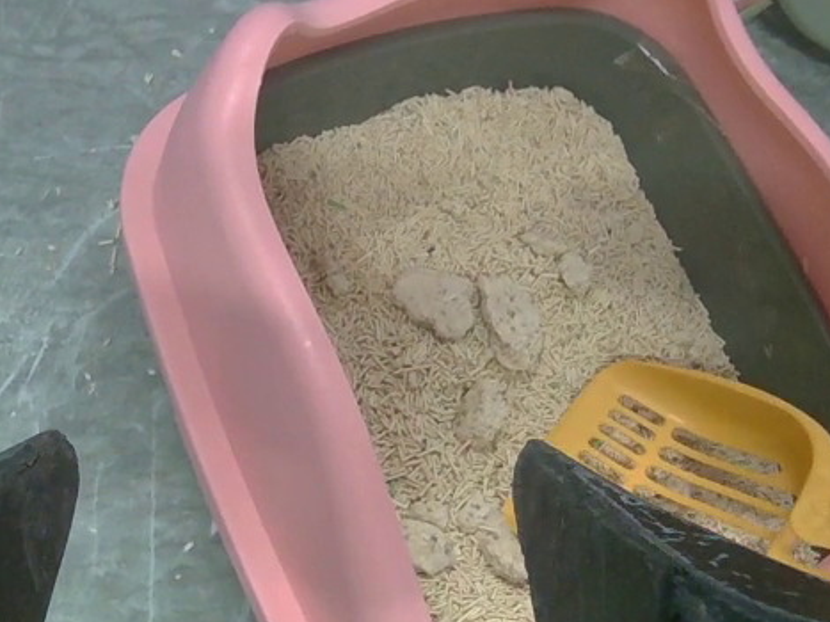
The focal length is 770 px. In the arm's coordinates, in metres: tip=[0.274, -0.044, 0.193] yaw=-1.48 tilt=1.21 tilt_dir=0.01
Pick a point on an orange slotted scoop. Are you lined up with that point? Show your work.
Orange slotted scoop: at (683, 434)
Spot straight below the gripper: (230, 514)
Offset right in the picture: about 0.198 m
Offset up in the picture: about 0.044 m
Picture right, in the arm's axes = (cos(yaw), sin(yaw)) = (cos(-1.48), sin(-1.48)) = (0.091, -0.996)
Picture up, in the arm's axes = (-sin(yaw), cos(yaw)) = (0.996, 0.091)
Move = offset right * picture right + offset up * picture up = 0.198 * (0.091, -0.996) + 0.044 * (0.996, 0.091) = (0.062, -0.193) m
Target = tip + move = (0.274, -0.044) + (0.062, -0.193) = (0.336, -0.237) m
Length of the move = sqrt(0.062^2 + (-0.193)^2) = 0.203 m
Lined up (within 0.02 m)? 0.203 >= 0.02, so no
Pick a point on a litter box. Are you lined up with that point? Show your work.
Litter box: at (610, 22)
Spot straight below the gripper: (230, 514)
Offset right in the picture: about 0.160 m
Offset up in the picture: about 0.223 m
Picture right, in the arm's axes = (cos(yaw), sin(yaw)) = (cos(-1.48), sin(-1.48)) = (0.091, -0.996)
Picture up, in the arm's axes = (-sin(yaw), cos(yaw)) = (0.996, 0.091)
Move = offset right * picture right + offset up * picture up = 0.160 * (0.091, -0.996) + 0.223 * (0.996, 0.091) = (0.237, -0.139) m
Target = tip + move = (0.274, -0.044) + (0.237, -0.139) = (0.511, -0.183) m
Length of the move = sqrt(0.237^2 + (-0.139)^2) = 0.275 m
Lined up (within 0.02 m)? 0.275 >= 0.02, so no
